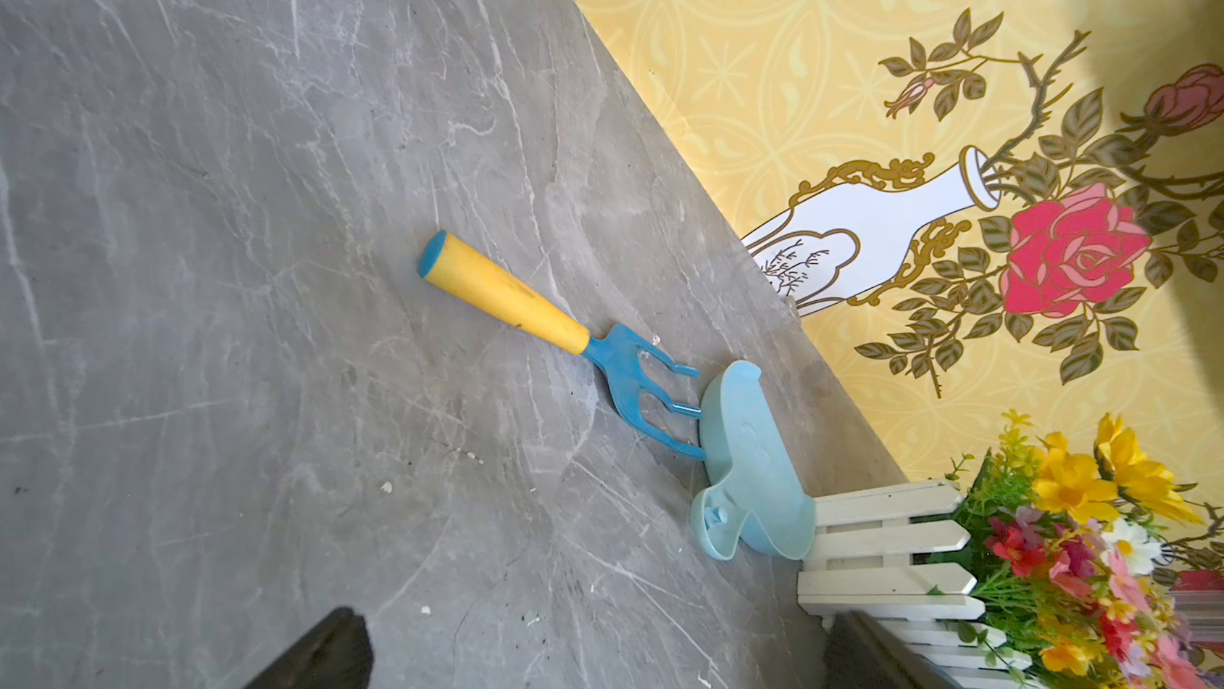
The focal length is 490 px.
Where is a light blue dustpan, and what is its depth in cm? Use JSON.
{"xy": [729, 512], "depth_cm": 31.0}
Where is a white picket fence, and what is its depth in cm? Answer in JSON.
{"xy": [859, 572], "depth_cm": 36.1}
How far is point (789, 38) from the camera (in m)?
0.435
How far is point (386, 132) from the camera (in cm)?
26.3
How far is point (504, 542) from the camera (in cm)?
23.3
